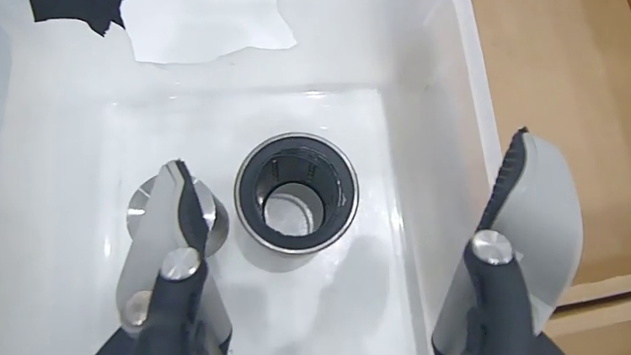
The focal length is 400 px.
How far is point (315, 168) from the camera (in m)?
0.181
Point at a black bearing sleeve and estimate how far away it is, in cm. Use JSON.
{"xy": [336, 191], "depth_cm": 17.4}
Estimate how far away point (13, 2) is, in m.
0.153
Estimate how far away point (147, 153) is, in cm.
23.3
